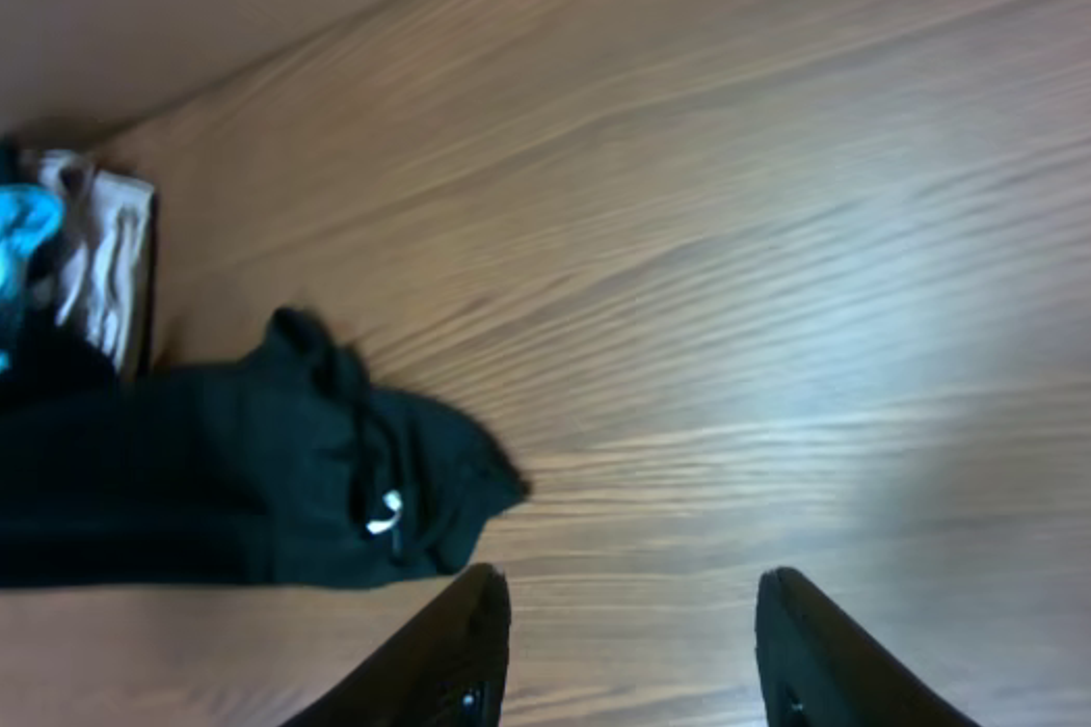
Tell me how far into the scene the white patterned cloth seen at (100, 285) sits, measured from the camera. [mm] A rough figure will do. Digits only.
604
